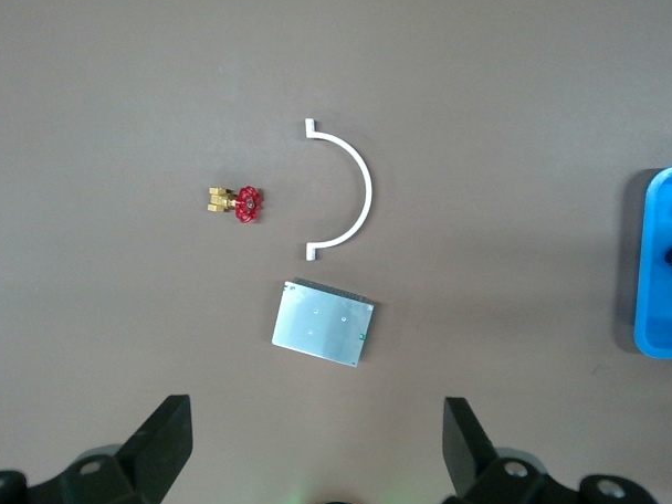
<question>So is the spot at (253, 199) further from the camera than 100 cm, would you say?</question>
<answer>No.</answer>
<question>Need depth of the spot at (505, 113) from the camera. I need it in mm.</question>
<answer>581 mm.</answer>
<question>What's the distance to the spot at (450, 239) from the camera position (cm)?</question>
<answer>61.7 cm.</answer>
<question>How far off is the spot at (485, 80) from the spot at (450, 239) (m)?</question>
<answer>0.222 m.</answer>
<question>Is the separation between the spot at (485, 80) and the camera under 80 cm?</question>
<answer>Yes.</answer>
